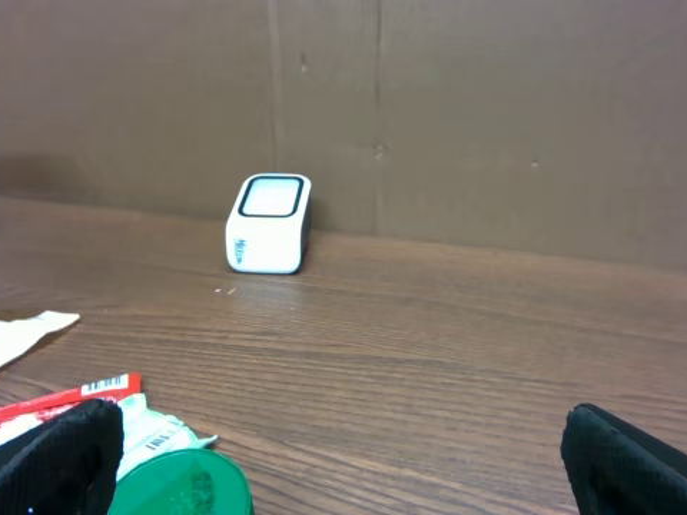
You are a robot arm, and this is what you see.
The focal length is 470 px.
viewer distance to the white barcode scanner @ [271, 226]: 53.5 centimetres
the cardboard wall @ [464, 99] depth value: 54.6 centimetres
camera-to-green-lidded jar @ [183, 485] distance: 19.9 centimetres
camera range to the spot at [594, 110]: 50.9 centimetres
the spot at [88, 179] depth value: 80.5 centimetres
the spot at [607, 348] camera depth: 41.4 centimetres
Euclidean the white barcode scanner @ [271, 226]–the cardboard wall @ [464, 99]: 27.2 centimetres
